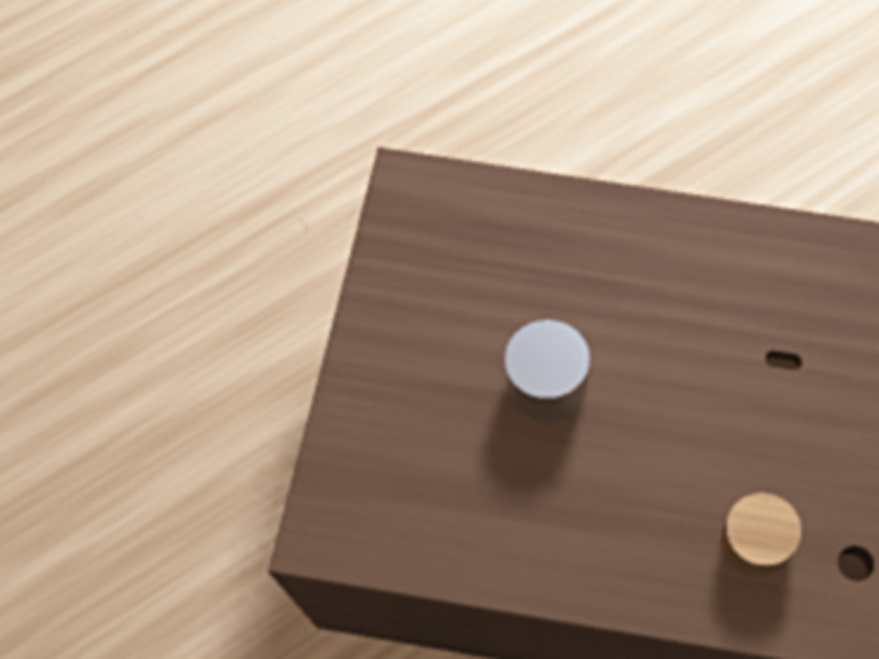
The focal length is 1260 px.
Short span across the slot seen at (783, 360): 0.005 metres
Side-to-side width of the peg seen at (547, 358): 0.021 metres
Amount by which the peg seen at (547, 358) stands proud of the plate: 0.016 metres
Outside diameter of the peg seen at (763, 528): 0.018 metres
